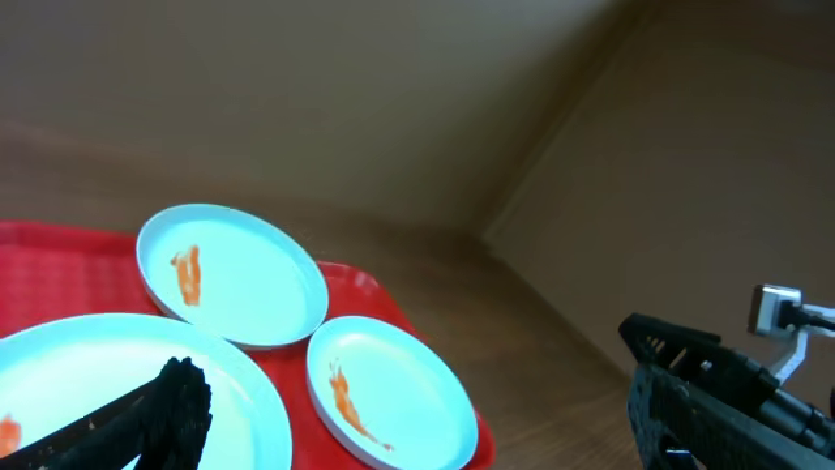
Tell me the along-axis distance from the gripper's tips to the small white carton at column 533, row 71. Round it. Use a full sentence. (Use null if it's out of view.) null
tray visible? Yes
